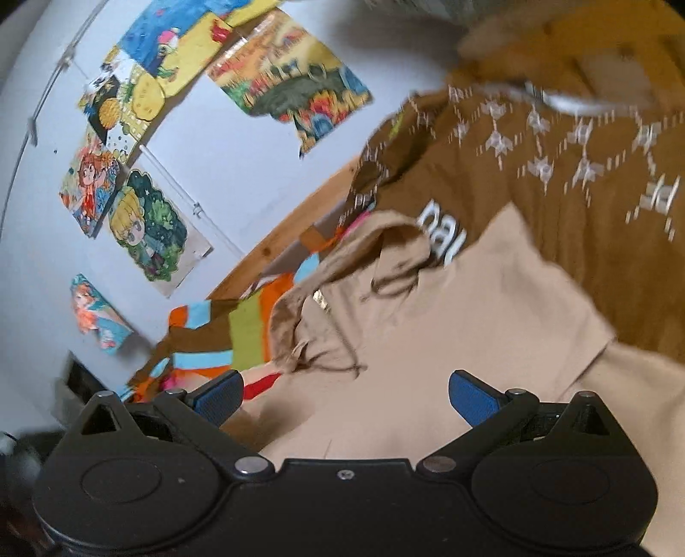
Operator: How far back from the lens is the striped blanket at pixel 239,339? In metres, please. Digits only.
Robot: 0.674
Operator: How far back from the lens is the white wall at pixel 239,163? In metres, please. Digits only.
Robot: 0.740
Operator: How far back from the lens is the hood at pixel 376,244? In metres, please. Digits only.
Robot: 0.473
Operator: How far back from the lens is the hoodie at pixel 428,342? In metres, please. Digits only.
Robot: 0.332
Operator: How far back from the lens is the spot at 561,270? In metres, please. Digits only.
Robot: 0.213
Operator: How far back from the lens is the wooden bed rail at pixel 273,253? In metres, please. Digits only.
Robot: 0.771
